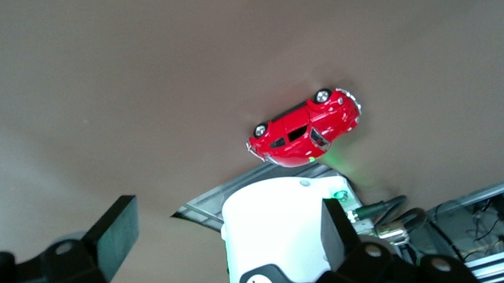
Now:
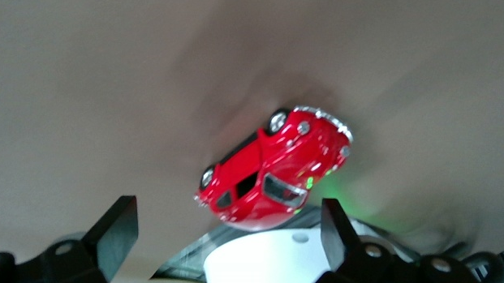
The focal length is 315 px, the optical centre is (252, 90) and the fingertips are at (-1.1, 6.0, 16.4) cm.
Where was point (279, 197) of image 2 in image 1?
[317, 143]
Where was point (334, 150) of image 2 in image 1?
[352, 118]
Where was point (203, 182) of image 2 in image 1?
[256, 133]
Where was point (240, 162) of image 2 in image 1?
[292, 119]
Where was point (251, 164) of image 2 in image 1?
[301, 120]
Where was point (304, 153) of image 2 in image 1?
[336, 117]
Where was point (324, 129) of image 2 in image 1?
[349, 104]
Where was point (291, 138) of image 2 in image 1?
[332, 106]
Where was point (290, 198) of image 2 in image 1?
[322, 144]
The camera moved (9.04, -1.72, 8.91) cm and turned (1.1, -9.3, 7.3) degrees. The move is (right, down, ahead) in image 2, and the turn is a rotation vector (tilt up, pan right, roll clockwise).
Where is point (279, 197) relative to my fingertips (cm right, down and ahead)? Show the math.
Match in image 1: (317, 143)
Lens distortion: small
Corrected for the turn = (317, 143) rotated by (-1.1, 9.3, -7.3) degrees = (380, 140)
Parallax in x = 380 − 279 = 101 px
Pixels from centre = 380 − 252 = 128 px
Depth = (focal length × move right − pixels from centre × move ahead) / parallax = (315 × 9.04 − 128 × 8.91) / 101 = (2847.6 − 1140.48) / 101 = 1707.12 / 101 = 16.9 cm
Right of the camera = (x − centre x) × depth / focal length = (279 − 252) × 16.9 / 315 = 1.4 cm
Down from the camera = (y − centre y) × depth / focal length = (197 − 90) × 16.9 / 315 = 5.7 cm
Offset = (right, down, depth) − fingertips = (1.4, 5.7, 16.9) − (-1.1, 6.0, 16.4) = (2.5, -0.3, 0.5) cm
Would the fingertips close on that exact spot? maybe
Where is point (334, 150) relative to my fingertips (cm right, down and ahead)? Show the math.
Match in image 1: (352, 118)
Lens distortion: small
Corrected for the turn = (352, 118) rotated by (-1.1, 9.3, -7.3) degrees = (415, 109)
Parallax in x = 415 − 334 = 81 px
Pixels from centre = 415 − 252 = 163 px
Depth = (focal length × move right − pixels from centre × move ahead) / parallax = (315 × 9.04 − 163 × 8.91) / 81 = (2847.6 − 1452.33) / 81 = 1395.27 / 81 = 17.2 cm
Right of the camera = (x − centre x) × depth / focal length = (334 − 252) × 17.2 / 315 = 4.5 cm
Down from the camera = (y − centre y) × depth / focal length = (150 − 90) × 17.2 / 315 = 3.3 cm
Offset = (right, down, depth) − fingertips = (4.5, 3.3, 17.2) − (-1.1, 6.0, 16.4) = (5.6, -2.7, 0.8) cm
Would the fingertips close on that exact spot? no
